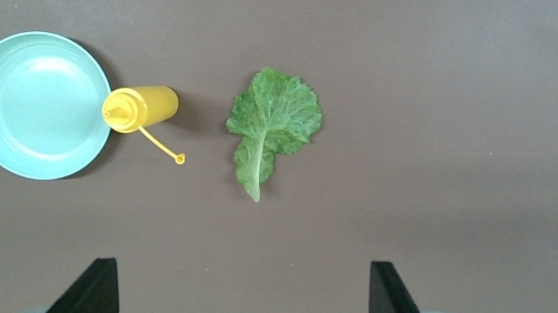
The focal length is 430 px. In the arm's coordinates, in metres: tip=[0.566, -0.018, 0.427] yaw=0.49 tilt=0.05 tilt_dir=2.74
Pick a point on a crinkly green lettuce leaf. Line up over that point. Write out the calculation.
Crinkly green lettuce leaf: pixel (270, 121)
Spot straight below the gripper: (276, 136)
Offset right in the picture ≈ -0.007 m
Offset up in the picture ≈ 0.022 m
Picture right, in the arm's axes = (cos(yaw), sin(yaw)) = (cos(0.49), sin(0.49)) = (0.882, 0.471)
Picture up, in the arm's axes = (-sin(yaw), cos(yaw)) = (-0.471, 0.882)
Move = offset right × picture right + offset up × picture up = -0.007 × (0.882, 0.471) + 0.022 × (-0.471, 0.882) = (-0.017, 0.016) m
New position = tip + move = (0.566, -0.018) + (-0.017, 0.016) = (0.549, -0.002) m
Length of the move = √((-0.017)² + 0.016²) = 0.023 m
Already lined up (within 0.02 m)? 0.023 ≥ 0.02, so no
